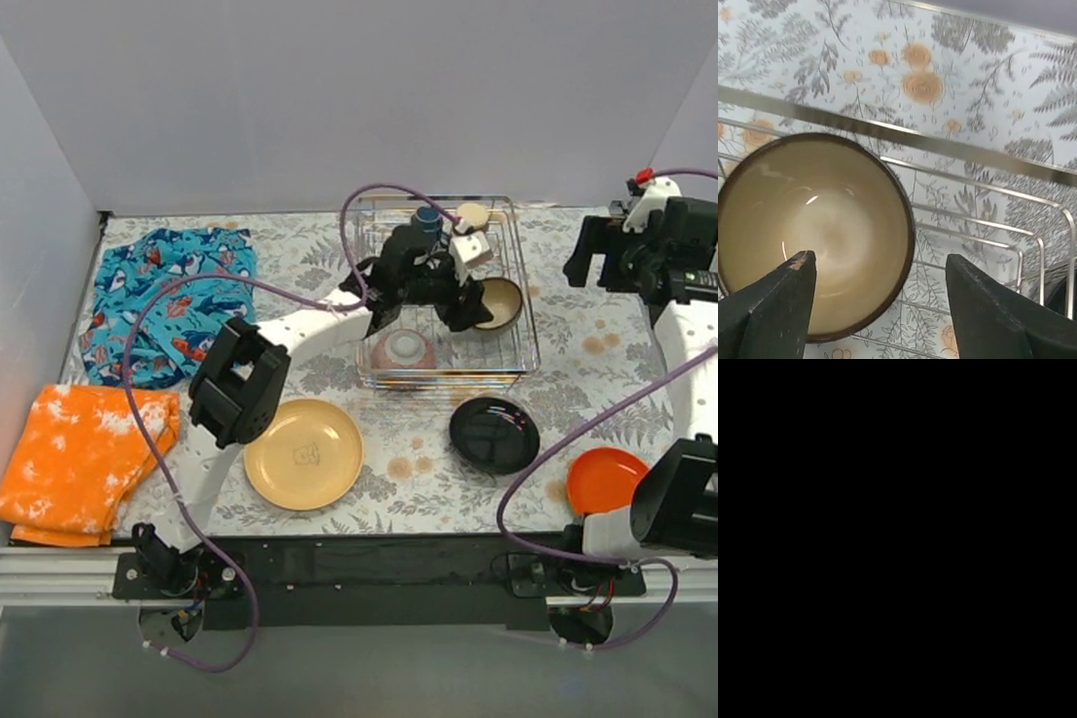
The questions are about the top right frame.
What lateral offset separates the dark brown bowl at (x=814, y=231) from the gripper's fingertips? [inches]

The lateral shift required before the jaws line up with the dark brown bowl at (x=814, y=231) is 1.5 in to the left.

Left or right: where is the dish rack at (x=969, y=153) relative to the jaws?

Relative to my fingers, the dish rack at (x=969, y=153) is on my right.

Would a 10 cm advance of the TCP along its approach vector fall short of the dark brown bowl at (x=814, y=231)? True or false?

False.

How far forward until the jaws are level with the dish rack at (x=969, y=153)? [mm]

To be level with the dish rack at (x=969, y=153), the gripper must still advance 80 mm.

